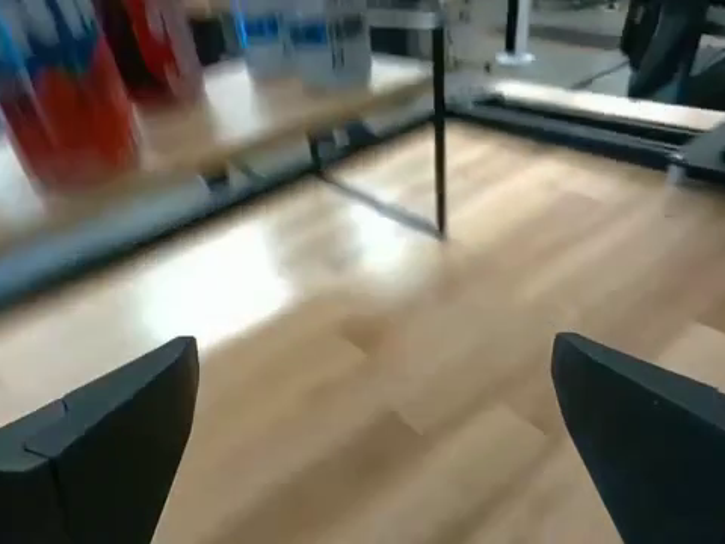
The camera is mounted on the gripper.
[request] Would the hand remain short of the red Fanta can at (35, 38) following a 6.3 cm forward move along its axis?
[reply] Yes
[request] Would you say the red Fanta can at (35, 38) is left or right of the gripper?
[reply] Left
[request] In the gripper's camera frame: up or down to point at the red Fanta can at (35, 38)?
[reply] Up
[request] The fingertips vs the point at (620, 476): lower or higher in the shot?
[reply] Higher
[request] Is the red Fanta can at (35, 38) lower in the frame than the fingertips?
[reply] No
